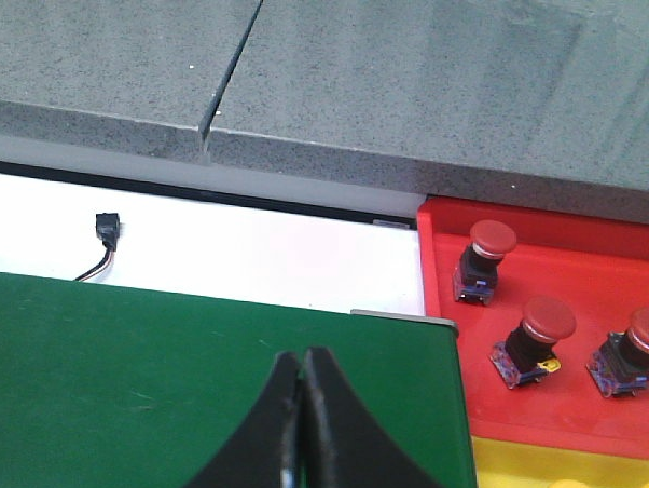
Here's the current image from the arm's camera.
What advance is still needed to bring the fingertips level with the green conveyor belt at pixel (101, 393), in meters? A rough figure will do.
0.17
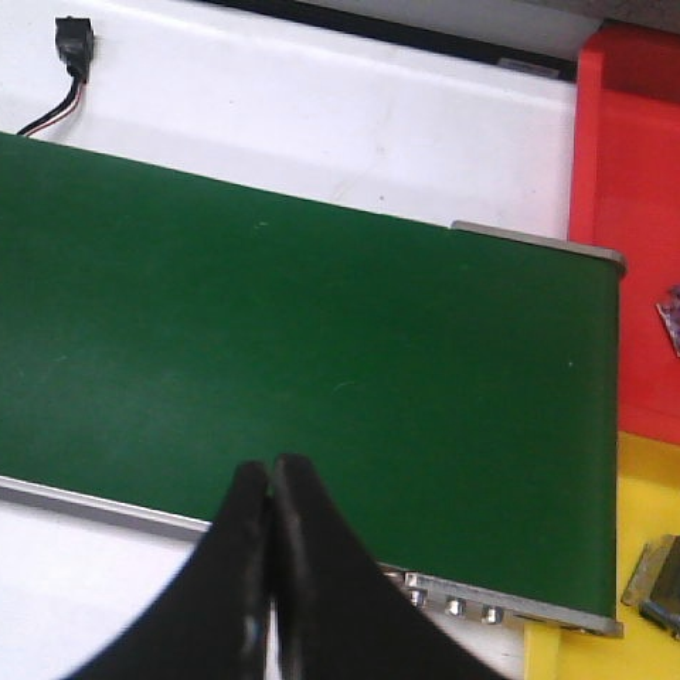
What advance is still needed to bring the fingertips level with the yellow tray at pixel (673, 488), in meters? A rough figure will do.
0.19
